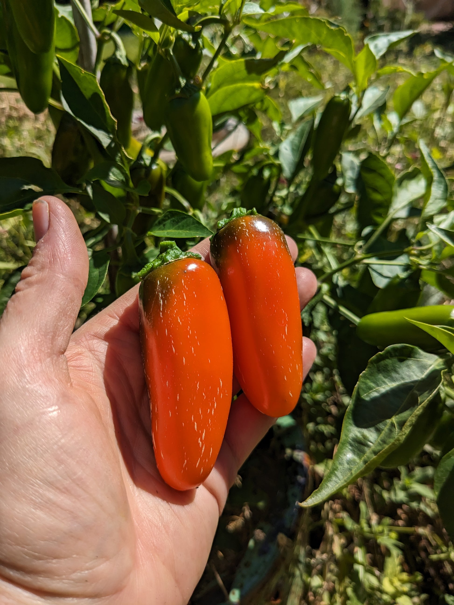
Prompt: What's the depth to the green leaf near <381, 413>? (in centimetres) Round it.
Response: about 24 cm

